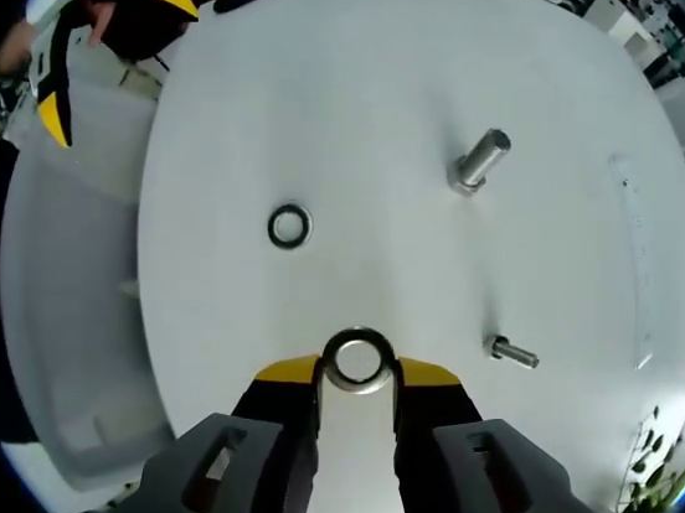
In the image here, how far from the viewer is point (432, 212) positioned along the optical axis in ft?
0.62

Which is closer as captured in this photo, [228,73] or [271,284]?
[271,284]

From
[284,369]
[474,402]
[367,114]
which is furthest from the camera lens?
[367,114]

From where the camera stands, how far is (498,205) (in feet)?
0.62

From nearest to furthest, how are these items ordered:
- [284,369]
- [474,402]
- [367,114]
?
[284,369] → [474,402] → [367,114]

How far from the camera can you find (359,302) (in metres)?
0.19

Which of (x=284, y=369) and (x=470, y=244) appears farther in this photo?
(x=470, y=244)

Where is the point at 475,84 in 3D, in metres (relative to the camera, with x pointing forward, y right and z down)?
(0.203, 0.136, -0.175)

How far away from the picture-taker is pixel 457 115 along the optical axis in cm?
19.9

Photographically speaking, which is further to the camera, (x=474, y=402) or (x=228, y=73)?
(x=228, y=73)

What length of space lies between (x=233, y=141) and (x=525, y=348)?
1.025 feet

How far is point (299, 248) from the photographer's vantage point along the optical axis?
0.19m

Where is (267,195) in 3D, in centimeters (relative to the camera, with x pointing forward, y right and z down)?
(19.9, -6.0, -4.8)

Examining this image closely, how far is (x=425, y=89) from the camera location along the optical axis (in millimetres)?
204

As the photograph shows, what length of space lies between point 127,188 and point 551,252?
1.392 ft

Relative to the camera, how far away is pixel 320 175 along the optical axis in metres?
0.20

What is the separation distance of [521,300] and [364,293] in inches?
5.19

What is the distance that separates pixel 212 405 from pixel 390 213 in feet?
0.72

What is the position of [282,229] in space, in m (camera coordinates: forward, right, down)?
(0.195, -0.045, -0.020)

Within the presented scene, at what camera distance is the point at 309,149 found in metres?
0.20

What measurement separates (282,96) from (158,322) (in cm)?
24.0

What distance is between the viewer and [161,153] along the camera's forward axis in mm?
213

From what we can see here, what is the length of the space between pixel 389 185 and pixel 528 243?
5.09 inches
